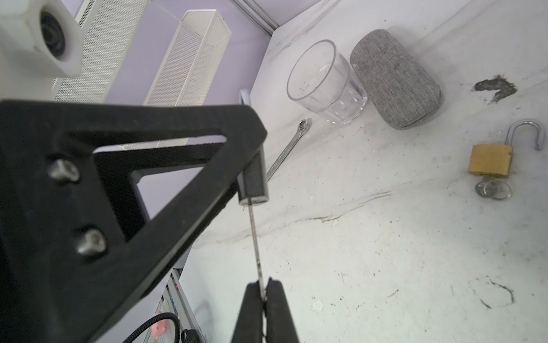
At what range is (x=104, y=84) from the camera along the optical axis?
0.41 metres

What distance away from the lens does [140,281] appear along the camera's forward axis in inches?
2.39

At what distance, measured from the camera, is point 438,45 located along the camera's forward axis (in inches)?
11.10

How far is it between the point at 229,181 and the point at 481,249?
22.4cm

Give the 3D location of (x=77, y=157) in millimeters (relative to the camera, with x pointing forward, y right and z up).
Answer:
(68, -60, 4)

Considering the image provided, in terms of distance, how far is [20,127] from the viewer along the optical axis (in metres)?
0.06

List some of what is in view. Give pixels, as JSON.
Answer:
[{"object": "key", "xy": [256, 243]}]

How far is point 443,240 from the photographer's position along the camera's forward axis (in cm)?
21.9

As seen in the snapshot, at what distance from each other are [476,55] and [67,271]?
0.35 meters

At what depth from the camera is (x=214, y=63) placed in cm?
50.1

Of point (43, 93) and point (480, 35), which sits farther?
point (480, 35)

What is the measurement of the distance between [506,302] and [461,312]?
0.03 meters

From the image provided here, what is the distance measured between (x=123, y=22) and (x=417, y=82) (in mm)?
488

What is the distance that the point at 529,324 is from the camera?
17.1cm

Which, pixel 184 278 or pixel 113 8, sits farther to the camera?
pixel 184 278

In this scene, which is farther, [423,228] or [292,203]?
[292,203]

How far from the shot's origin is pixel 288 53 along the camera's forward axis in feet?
1.85

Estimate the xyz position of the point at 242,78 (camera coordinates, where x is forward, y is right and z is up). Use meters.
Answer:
(0.677, -0.095, 0.258)
